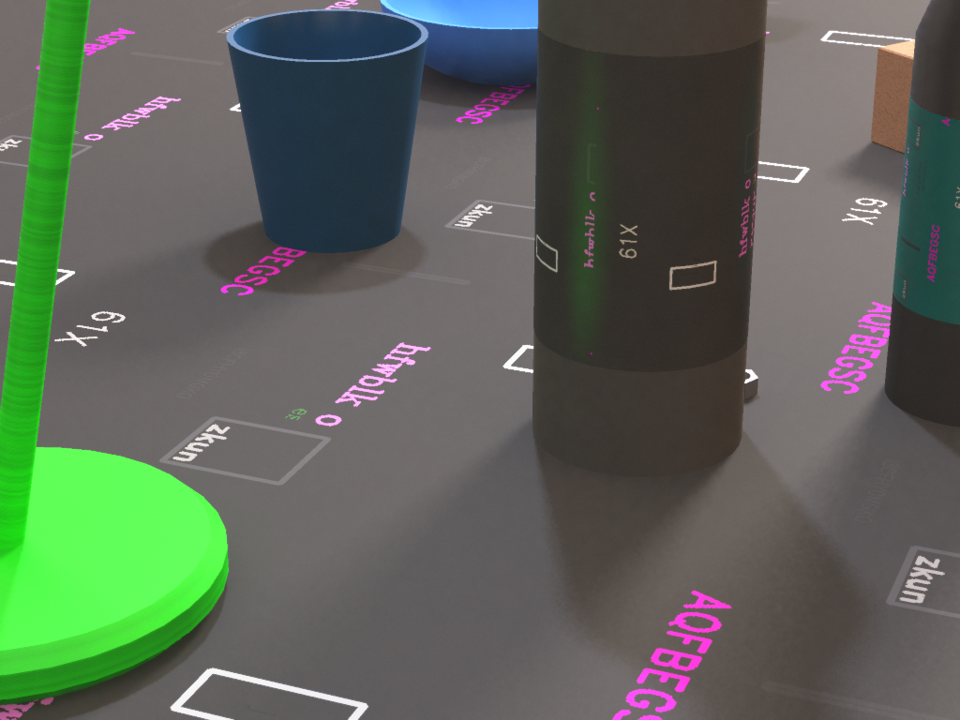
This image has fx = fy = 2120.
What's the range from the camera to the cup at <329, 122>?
approximately 89.8 centimetres
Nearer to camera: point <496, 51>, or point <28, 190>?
point <28, 190>
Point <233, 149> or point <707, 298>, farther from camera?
point <233, 149>
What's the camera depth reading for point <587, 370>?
approximately 72.4 centimetres
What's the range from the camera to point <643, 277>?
approximately 70.4 centimetres
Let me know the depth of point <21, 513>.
approximately 64.6 centimetres
